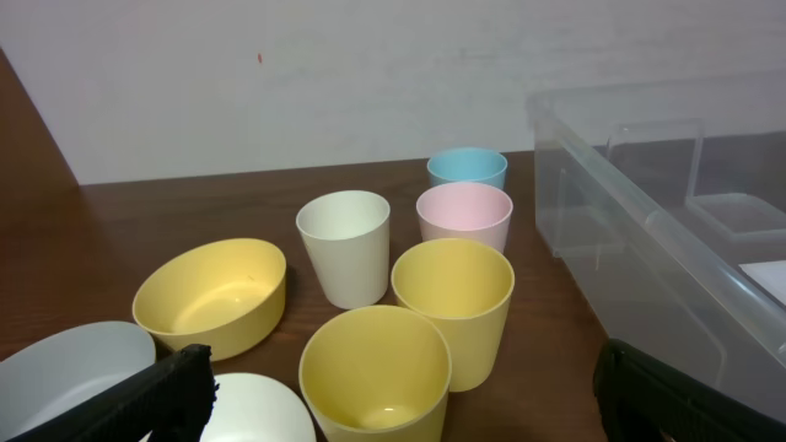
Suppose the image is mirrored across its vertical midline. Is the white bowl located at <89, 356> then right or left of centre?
right
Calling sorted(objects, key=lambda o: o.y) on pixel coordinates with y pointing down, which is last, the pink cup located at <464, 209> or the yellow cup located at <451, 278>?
the yellow cup
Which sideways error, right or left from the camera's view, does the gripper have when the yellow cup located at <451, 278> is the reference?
left
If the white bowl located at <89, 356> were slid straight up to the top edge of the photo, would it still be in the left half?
yes
